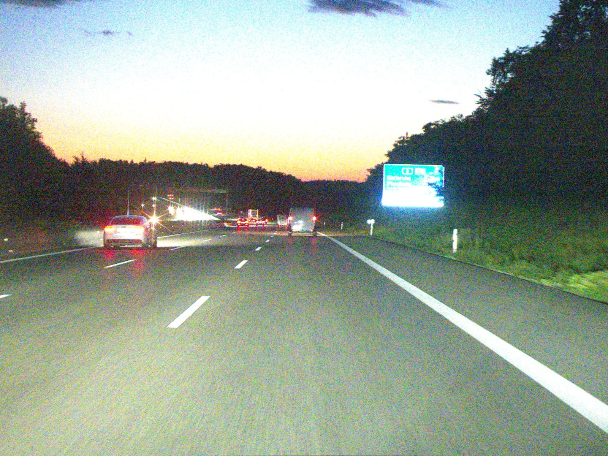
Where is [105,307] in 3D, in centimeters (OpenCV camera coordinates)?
(-299, 119, 1968)

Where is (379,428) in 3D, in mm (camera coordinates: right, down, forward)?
(521, 1387, 9047)

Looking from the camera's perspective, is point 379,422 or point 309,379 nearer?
point 379,422

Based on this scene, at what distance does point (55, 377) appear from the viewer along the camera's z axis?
11665 millimetres

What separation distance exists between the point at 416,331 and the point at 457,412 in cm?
665

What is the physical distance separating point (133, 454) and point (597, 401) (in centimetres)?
416

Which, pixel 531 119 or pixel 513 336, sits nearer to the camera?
pixel 513 336

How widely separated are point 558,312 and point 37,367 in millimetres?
9648

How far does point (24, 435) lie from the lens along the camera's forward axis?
28.6ft

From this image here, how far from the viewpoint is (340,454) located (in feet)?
26.3

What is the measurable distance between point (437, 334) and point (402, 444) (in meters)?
7.71

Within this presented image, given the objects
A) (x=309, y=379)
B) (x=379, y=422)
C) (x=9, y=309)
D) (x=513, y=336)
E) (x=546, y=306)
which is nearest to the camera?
(x=379, y=422)

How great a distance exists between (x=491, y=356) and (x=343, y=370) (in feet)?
6.43

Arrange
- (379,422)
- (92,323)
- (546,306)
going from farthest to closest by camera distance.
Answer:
(546,306) > (92,323) > (379,422)

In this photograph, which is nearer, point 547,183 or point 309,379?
point 309,379

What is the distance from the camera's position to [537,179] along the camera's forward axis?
5884 centimetres

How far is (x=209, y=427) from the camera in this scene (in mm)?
9064

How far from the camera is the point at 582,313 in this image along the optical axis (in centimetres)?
1950

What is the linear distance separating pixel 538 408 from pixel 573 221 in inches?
1629

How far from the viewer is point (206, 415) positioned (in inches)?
378

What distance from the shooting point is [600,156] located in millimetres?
51040

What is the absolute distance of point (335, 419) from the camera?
9.36 m

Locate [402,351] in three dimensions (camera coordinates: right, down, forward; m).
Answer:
(1.06, 1.32, 14.00)
